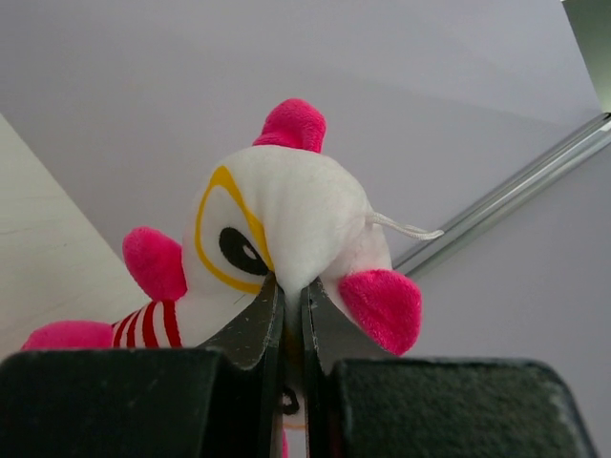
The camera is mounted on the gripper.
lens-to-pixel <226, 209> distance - 151 mm
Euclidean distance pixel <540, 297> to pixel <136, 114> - 597 mm
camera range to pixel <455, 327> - 550 mm
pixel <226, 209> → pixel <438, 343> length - 496 mm
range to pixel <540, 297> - 525 mm
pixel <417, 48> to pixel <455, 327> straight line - 394 mm
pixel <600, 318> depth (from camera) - 521 mm
